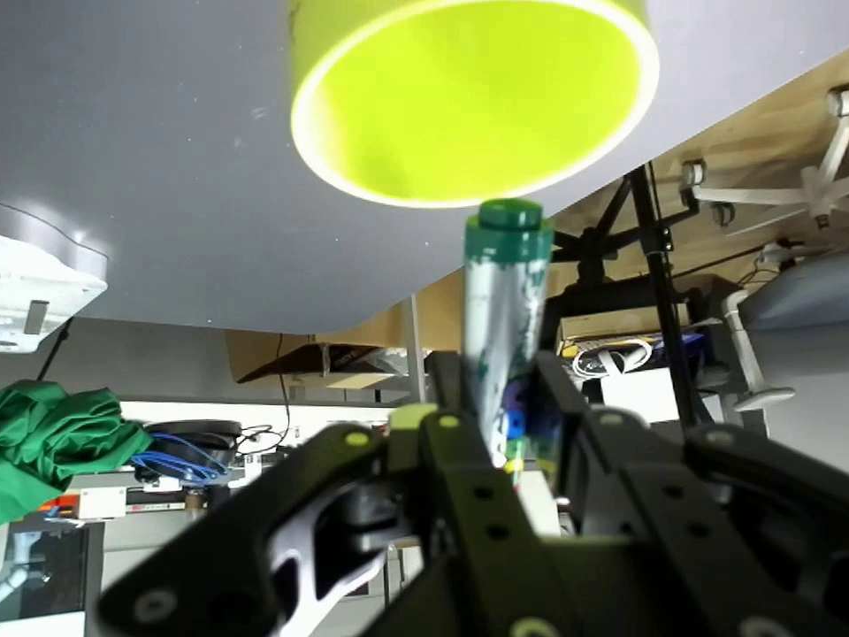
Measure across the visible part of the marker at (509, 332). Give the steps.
Actual span ≈ 1.8 cm
Endpoints: (461, 329), (539, 334)
Span in pixels = sqrt((539 - 461)^2 + (334 - 329)^2) = 78 px
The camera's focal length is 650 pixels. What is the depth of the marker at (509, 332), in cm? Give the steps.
Distance = focal length * actual span / span in pixels = 650 * 1.8 / 78 = 15.0 cm
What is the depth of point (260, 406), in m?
1.533
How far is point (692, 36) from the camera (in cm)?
27.0
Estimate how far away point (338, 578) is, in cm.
11.7
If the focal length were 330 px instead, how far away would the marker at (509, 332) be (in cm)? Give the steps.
Distance = focal length * actual span / span in pixels = 330 * 1.8 / 78 = 7.6 cm
